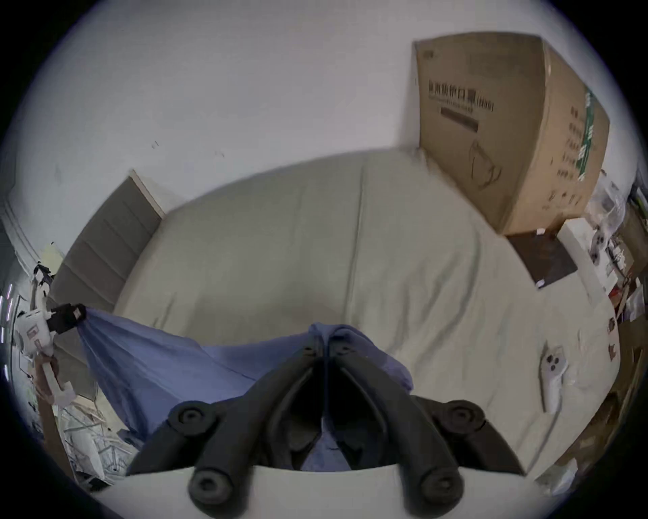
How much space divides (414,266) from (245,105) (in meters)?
0.844

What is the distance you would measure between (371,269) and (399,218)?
168 millimetres

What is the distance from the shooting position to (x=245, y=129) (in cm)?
65.7

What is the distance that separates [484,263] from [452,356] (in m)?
0.219

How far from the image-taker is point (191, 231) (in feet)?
2.126

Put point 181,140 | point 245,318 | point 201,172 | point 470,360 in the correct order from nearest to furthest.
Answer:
point 470,360 → point 245,318 → point 181,140 → point 201,172

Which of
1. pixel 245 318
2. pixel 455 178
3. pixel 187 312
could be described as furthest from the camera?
pixel 455 178

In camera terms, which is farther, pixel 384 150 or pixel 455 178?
pixel 384 150

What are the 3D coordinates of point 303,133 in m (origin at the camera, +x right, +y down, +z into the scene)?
(-0.088, -0.536, 0.700)

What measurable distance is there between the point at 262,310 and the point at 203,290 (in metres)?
0.209

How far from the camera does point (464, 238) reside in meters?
0.368

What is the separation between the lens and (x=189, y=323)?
382mm

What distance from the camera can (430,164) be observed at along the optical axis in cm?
59.2

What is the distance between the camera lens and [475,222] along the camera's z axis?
15.34 inches

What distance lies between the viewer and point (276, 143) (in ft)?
2.375

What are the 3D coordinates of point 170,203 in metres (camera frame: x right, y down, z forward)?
(-0.934, -0.343, 0.892)

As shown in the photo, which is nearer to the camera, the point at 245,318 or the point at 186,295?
the point at 245,318

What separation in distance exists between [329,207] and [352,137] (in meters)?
0.440

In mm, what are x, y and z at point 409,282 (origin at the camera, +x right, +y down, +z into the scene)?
(162, 44, 338)

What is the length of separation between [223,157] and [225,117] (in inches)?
7.79

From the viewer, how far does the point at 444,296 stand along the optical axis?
0.998 ft

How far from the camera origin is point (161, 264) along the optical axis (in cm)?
57.4

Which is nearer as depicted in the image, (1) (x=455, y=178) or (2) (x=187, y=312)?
(2) (x=187, y=312)
